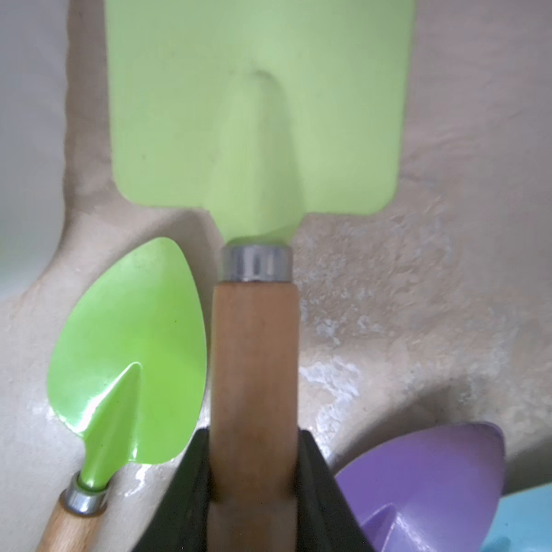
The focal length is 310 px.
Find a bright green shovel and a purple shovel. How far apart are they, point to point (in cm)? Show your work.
Bright green shovel: at (127, 366), depth ≈ 15.0 cm
Purple shovel: at (421, 487), depth ≈ 14.5 cm
Gap across the image ≈ 14.9 cm
Depth gap = 15.0 - 14.5 = 0.5 cm
Total distance = √(gap across the image² + depth gap²) = √(14.9² + 0.5²) = 14.9 cm
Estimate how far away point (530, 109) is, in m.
0.144
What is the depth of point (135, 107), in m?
0.083
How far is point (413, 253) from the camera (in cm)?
14.8
